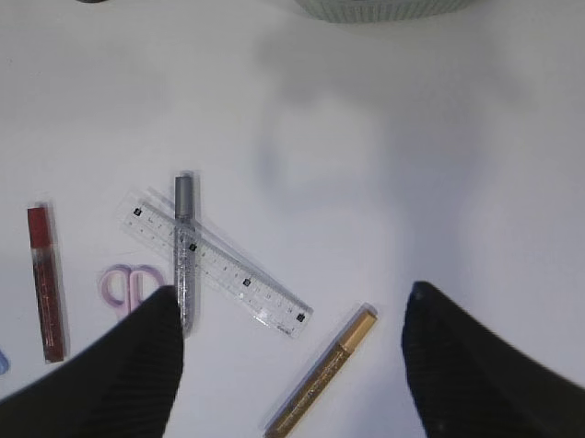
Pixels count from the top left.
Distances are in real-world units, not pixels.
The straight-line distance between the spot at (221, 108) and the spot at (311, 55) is 8.0 cm.
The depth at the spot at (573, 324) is 32.4 cm.
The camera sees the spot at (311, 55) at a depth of 33.3 cm.
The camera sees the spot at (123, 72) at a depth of 36.0 cm.
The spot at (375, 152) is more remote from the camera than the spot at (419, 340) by 22.6 cm.
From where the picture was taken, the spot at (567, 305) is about 32.3 cm away.
